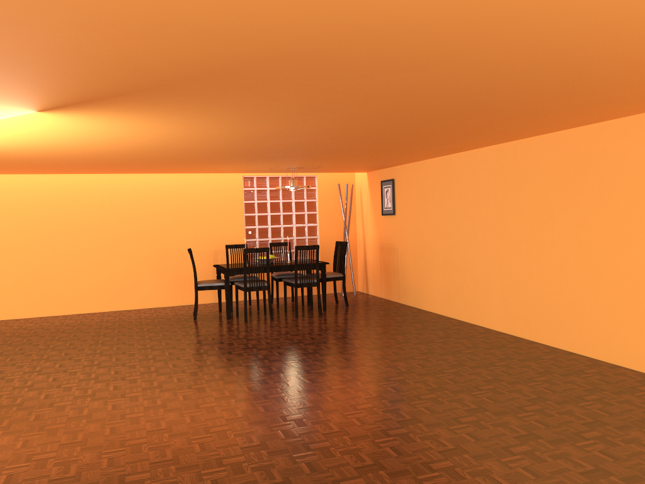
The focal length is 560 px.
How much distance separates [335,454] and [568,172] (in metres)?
2.91

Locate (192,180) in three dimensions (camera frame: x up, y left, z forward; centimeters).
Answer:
(82, 173, 743)

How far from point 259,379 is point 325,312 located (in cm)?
270

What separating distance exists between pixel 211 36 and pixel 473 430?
2.22m

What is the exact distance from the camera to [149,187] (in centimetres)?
725

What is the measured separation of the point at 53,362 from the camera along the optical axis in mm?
4542

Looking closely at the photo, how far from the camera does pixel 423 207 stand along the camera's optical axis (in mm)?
6373

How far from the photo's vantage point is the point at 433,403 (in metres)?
3.25

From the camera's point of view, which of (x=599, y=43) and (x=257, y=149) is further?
(x=257, y=149)

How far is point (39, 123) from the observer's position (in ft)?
10.8

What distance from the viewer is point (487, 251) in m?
5.29

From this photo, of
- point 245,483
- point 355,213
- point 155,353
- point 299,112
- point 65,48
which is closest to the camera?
point 65,48

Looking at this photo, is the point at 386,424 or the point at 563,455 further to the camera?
the point at 386,424

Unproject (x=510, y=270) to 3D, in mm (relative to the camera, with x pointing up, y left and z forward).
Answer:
(-255, -1675, 4977)

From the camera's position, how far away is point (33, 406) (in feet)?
11.3

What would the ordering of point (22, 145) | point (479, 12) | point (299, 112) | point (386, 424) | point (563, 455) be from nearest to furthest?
point (479, 12), point (563, 455), point (386, 424), point (299, 112), point (22, 145)

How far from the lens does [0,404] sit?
350cm

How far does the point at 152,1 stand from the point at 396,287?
587 cm

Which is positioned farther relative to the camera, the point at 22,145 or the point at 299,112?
the point at 22,145

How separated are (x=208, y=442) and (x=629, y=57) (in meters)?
2.58

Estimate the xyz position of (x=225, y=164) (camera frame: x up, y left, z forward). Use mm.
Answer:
(840, 1052, 6080)

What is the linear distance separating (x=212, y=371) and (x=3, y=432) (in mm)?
1425

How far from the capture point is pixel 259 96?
9.07ft
